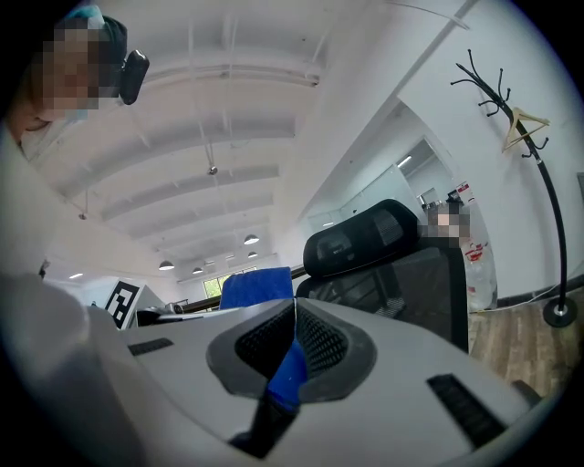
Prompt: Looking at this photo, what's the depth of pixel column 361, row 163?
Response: around 10.9 feet

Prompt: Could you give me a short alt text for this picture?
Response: A fisheye view past a gripper into a bright white room with a mesh office chair and people with blurred faces.

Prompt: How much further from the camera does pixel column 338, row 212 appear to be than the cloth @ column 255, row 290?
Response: around 15.1 feet

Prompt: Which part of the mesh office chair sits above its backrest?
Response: A black headrest is above the chair's mesh backrest.

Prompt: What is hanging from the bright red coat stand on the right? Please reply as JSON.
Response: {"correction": "the coat stand is black, not bright red", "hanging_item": "a clothes hanger"}

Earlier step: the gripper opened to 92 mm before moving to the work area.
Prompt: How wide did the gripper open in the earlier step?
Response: The gripper opened to 92 mm.

